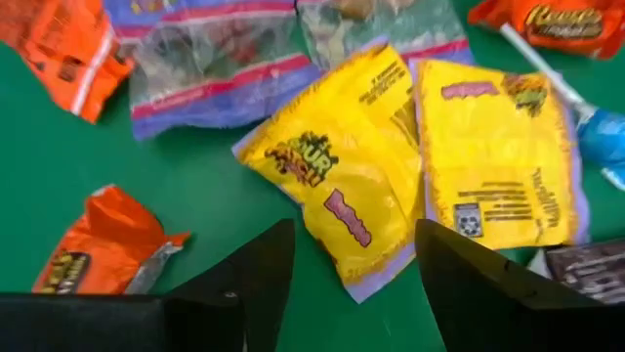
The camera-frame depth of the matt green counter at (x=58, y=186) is 0.111 meters.
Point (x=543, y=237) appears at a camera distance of 0.125 meters.
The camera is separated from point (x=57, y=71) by 0.109 meters.
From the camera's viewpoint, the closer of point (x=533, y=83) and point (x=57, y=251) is point (x=57, y=251).
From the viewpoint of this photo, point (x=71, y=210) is 0.110 meters away.
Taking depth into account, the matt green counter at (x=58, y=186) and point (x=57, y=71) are 0.040 meters apart.
